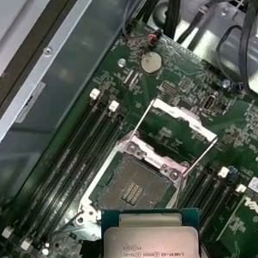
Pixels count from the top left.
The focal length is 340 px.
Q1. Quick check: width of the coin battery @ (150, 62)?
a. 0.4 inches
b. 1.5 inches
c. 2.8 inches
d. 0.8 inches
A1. d. 0.8 inches

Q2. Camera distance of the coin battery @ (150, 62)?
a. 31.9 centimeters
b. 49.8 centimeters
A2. a. 31.9 centimeters

